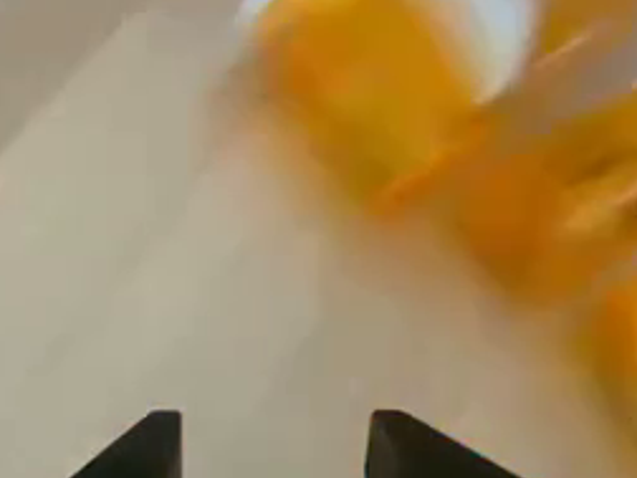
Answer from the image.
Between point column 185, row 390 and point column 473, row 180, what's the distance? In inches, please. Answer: 3.9 inches
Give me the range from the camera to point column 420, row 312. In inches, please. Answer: 9.1 inches
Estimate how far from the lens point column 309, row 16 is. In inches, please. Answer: 8.7 inches
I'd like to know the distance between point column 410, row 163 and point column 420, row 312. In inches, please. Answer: 1.6 inches
